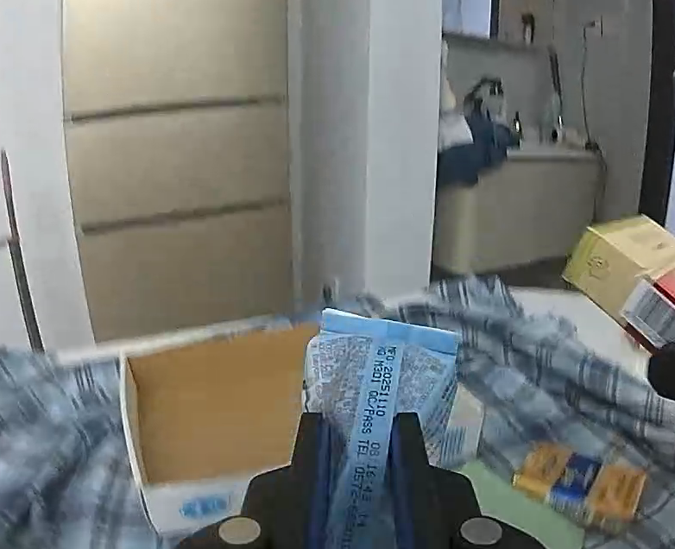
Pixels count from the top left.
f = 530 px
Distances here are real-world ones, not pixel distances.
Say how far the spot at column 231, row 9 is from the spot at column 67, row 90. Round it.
16 in
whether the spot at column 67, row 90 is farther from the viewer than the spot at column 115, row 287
No
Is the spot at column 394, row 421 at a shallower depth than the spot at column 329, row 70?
Yes
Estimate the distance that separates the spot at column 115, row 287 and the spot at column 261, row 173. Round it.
17 in
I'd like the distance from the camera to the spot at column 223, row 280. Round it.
50 in
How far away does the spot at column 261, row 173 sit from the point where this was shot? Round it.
48 in
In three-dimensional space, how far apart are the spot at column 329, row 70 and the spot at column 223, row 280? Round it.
29 in
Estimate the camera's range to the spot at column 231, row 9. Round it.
42 in
